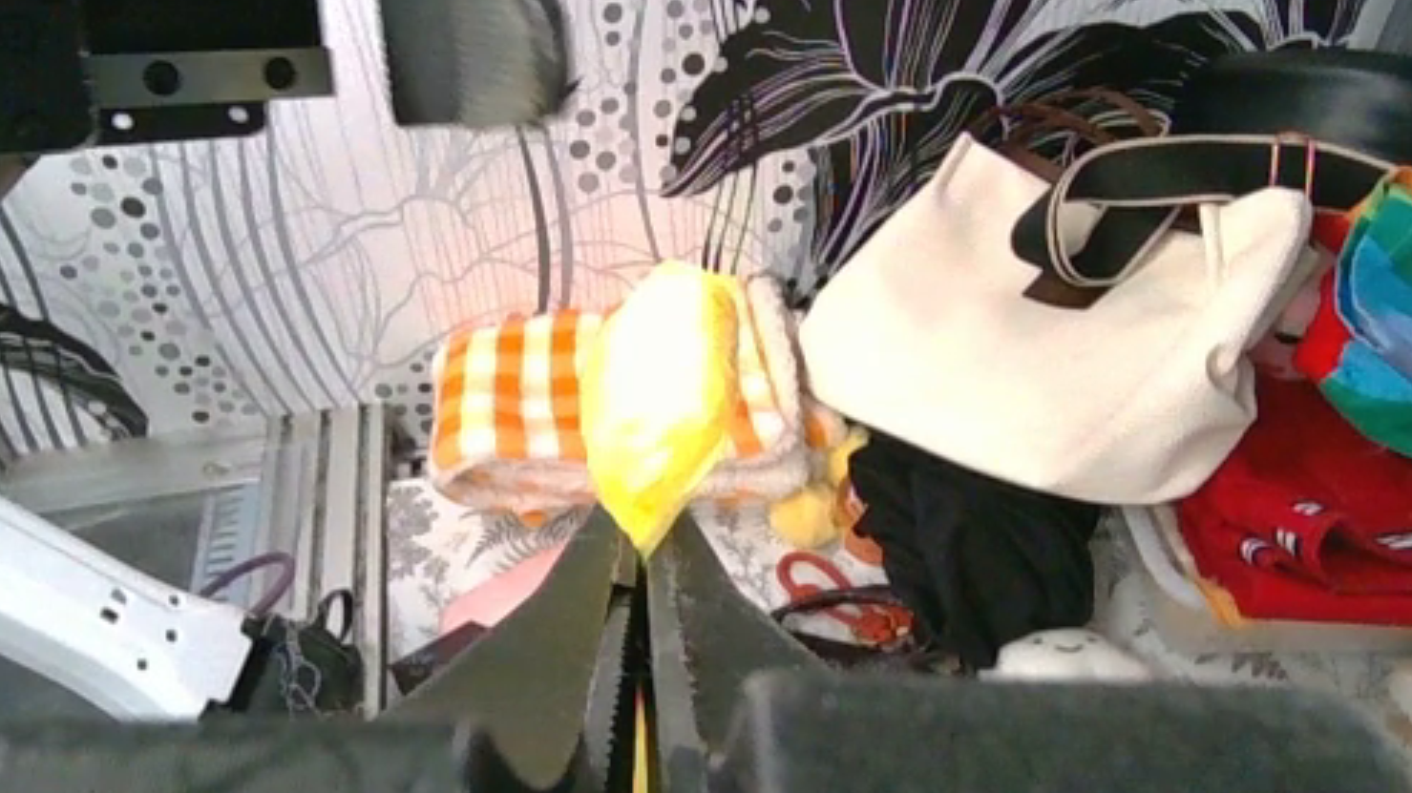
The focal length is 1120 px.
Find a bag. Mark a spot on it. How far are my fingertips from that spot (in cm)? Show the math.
Where the fingertips would meet: at (636, 519), depth ~ 14.9 cm
Bag: at (1112, 402), depth ~ 62.9 cm
Ahead = object depth - fingertip depth = 62.9 - 14.9 = 48.0 cm
Right of the fingertips ~ 27.0 cm
Down from the fingertips ~ -0.7 cm
Total distance = sqrt(ahead**2 + right**2 + down**2) = sqrt(48.0**2 + 27.0**2 + (-0.7)**2) = 55.1 cm
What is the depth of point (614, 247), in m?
0.815
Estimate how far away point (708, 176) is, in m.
0.784
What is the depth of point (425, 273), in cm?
80.6
